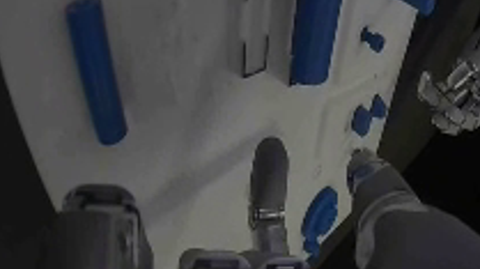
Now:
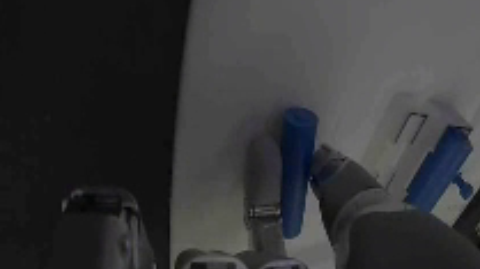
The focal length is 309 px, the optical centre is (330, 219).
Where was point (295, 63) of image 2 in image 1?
out of view
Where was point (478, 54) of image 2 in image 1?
out of view
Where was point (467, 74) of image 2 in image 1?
out of view
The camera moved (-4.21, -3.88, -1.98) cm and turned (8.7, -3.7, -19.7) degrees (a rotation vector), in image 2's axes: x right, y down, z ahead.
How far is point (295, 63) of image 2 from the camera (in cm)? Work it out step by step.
Same point in image 1: out of view, so can't triangulate
Depth by eye: about 12.2 cm
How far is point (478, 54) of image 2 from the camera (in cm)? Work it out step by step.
Same point in image 1: out of view, so can't triangulate
Depth by eye: about 19.2 cm
